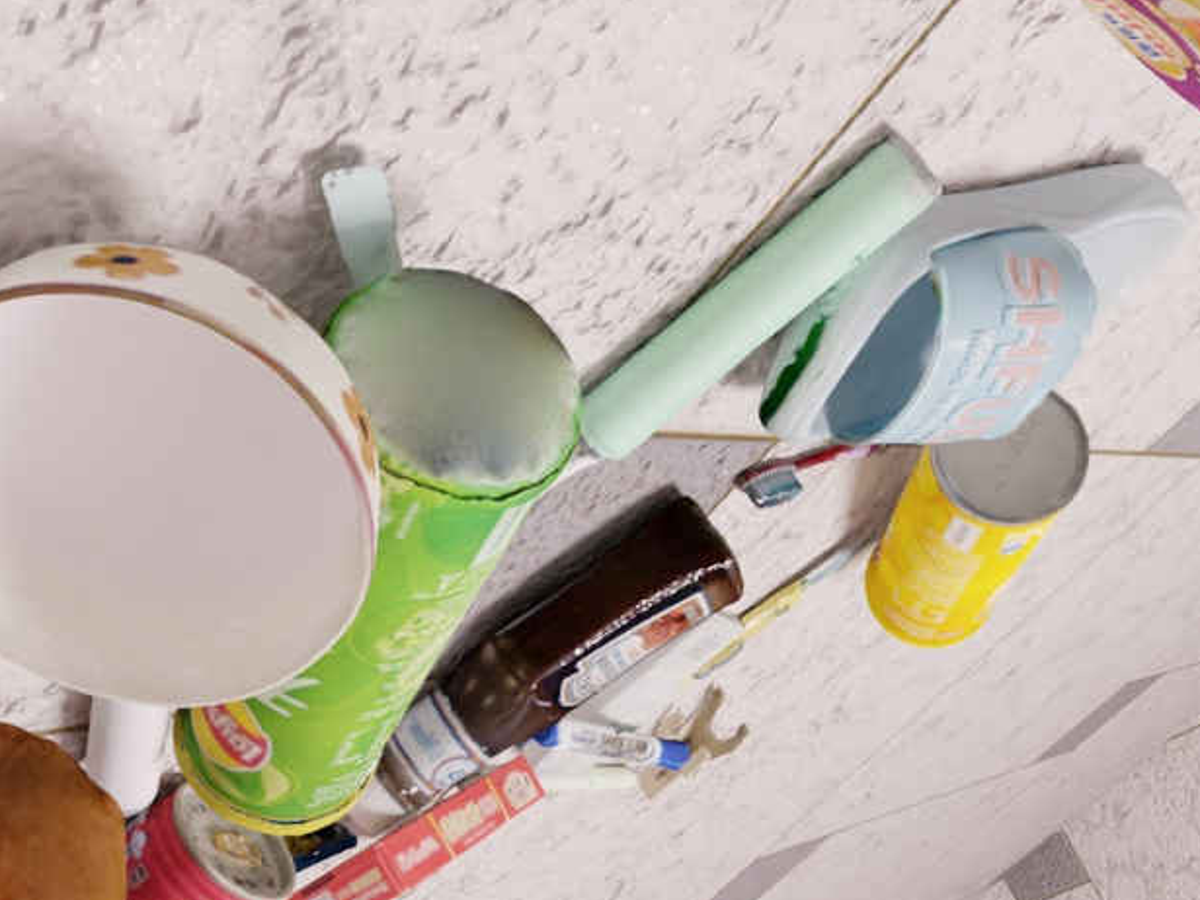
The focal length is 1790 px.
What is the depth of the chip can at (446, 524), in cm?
53.3
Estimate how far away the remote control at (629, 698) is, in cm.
89.9
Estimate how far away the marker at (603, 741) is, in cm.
87.6
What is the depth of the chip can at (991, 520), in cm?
87.2
